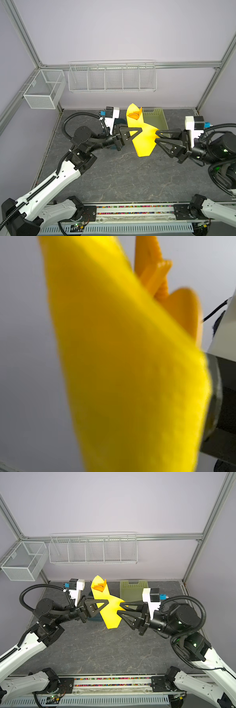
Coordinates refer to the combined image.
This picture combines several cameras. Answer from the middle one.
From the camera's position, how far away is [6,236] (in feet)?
2.199

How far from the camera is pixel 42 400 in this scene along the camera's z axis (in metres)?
0.739

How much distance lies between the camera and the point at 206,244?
25.61 inches

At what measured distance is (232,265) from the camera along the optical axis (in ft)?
2.153

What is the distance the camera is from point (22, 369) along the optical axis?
728 mm

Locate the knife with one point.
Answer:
(147,247)

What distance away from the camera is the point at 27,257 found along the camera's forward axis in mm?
677

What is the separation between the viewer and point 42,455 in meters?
0.764

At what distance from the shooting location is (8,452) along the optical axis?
2.521 ft
